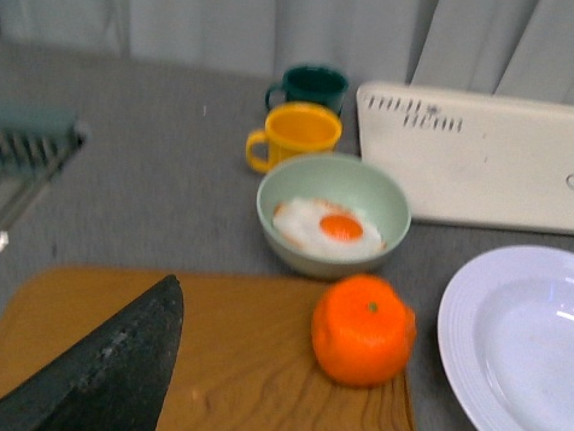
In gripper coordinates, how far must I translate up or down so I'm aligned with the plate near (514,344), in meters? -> down by 0.230m
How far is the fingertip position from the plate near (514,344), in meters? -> 0.336m
